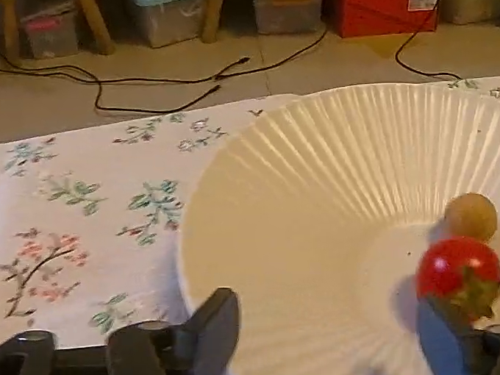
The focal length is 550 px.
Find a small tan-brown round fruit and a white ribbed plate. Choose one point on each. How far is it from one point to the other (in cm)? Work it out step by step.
Small tan-brown round fruit: pixel (469, 217), depth ≈ 23.5 cm
White ribbed plate: pixel (314, 213), depth ≈ 24.9 cm
Offset in the image plane ≈ 6.8 cm
Depth offset = 24.9 − 23.5 = 1.4 cm
Straight-line distance = √(offset in the image plane² + depth offset²) = √(6.8² + 1.4²) = 6.9 cm
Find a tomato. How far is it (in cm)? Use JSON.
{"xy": [456, 270], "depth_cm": 19.7}
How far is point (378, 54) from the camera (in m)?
1.117
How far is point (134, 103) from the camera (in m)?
0.961
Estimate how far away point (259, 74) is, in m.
1.043
